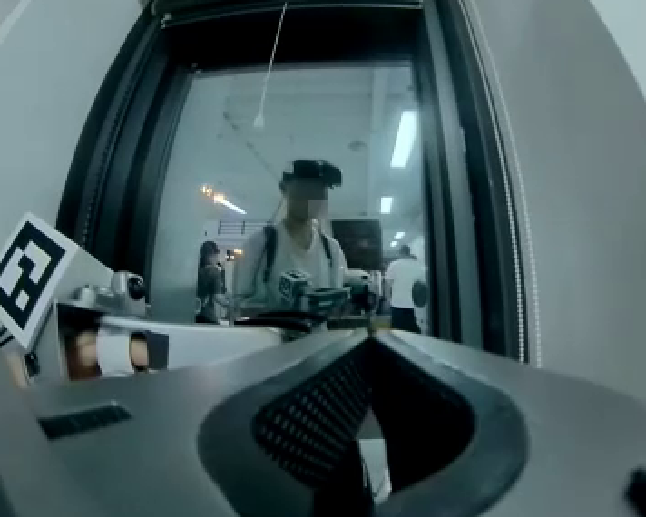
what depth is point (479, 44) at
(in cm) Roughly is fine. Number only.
32

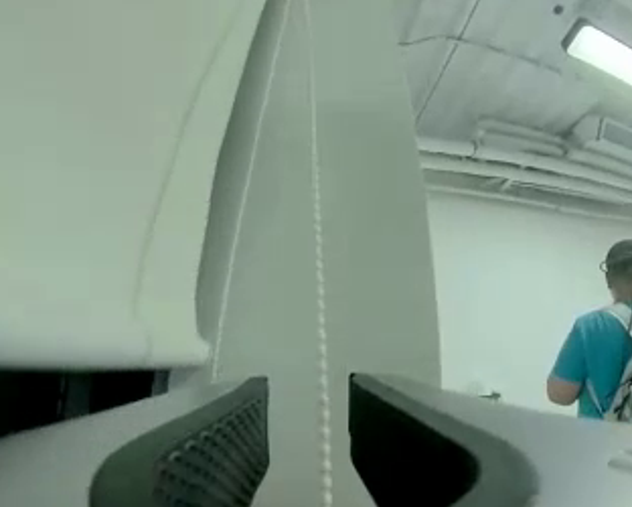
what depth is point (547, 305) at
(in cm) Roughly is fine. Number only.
201

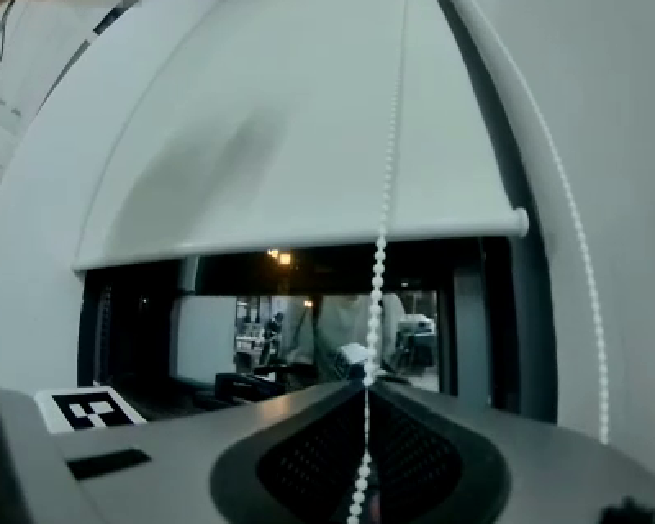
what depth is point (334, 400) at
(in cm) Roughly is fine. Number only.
9

